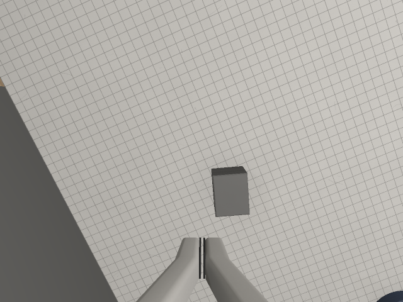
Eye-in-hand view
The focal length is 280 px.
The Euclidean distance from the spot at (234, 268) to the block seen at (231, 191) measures 8.4 in.
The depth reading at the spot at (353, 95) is 13.5 in.
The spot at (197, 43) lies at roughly 13.2 in from the camera.
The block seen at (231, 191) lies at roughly 12.6 in from the camera.
